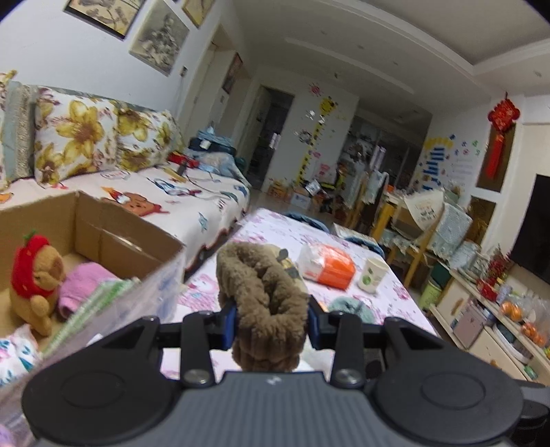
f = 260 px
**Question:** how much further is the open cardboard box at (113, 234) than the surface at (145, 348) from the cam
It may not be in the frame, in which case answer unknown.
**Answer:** 21 centimetres

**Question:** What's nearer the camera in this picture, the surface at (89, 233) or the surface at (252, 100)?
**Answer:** The surface at (89, 233)

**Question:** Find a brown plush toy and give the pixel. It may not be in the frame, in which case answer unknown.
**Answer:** (266, 299)

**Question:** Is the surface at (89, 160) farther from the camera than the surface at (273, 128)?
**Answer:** No

